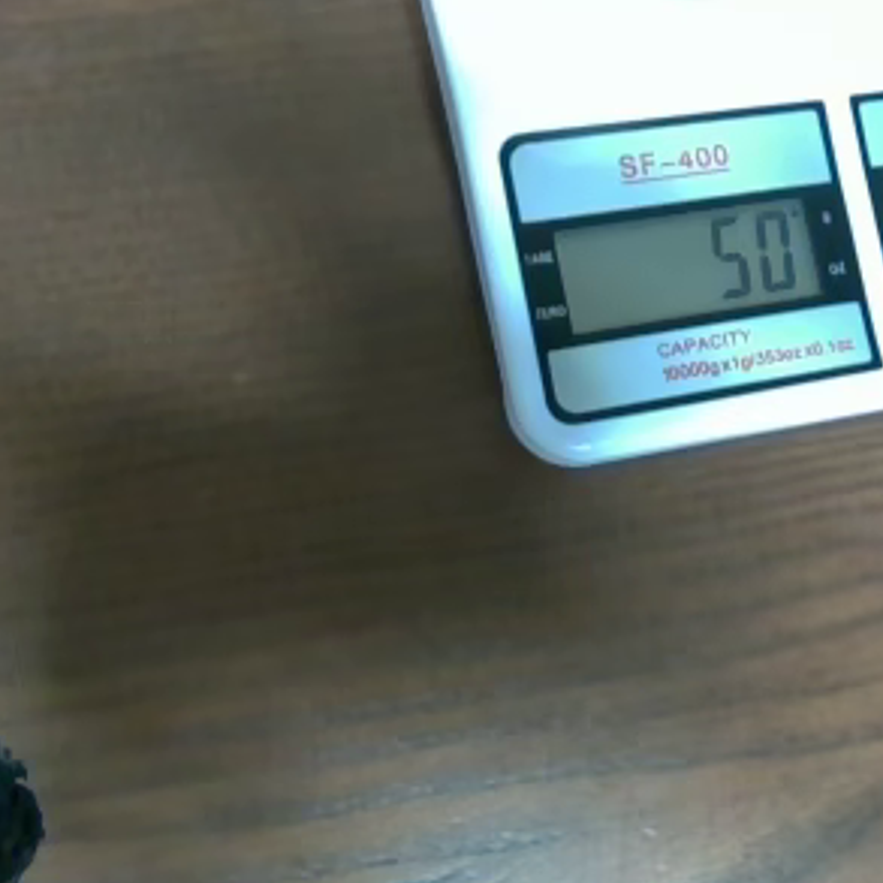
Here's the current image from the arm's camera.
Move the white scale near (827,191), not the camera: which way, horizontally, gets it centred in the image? Left
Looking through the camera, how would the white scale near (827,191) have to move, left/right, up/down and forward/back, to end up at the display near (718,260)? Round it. Left by 1 inch, down by 1 inch, back by 0 inches
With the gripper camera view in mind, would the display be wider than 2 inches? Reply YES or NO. NO
